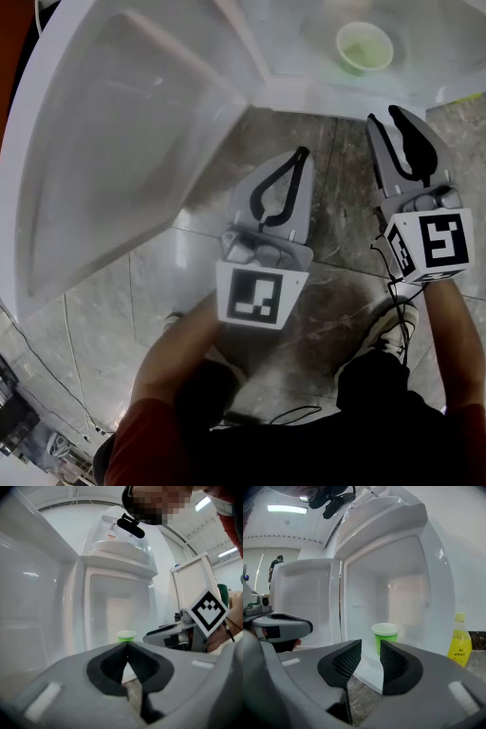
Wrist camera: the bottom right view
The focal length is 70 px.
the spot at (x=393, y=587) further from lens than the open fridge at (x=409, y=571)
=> Yes
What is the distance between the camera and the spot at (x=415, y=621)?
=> The camera depth at the spot at (x=415, y=621) is 22 centimetres.
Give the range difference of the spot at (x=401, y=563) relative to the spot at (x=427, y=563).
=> Behind the spot at (x=427, y=563), at a greater camera distance, sits the spot at (x=401, y=563), by 11 centimetres.
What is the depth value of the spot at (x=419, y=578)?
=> The picture puts the spot at (x=419, y=578) at a depth of 20 centimetres.
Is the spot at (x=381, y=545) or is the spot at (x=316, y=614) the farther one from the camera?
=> For the spot at (x=381, y=545) versus the spot at (x=316, y=614), the deeper object is the spot at (x=316, y=614).
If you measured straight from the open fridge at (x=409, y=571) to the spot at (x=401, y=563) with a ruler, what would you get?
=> The real-world distance between the open fridge at (x=409, y=571) and the spot at (x=401, y=563) is approximately 5 centimetres.
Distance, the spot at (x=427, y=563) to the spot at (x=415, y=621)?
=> The straight-line distance between the spot at (x=427, y=563) and the spot at (x=415, y=621) is 20 centimetres.
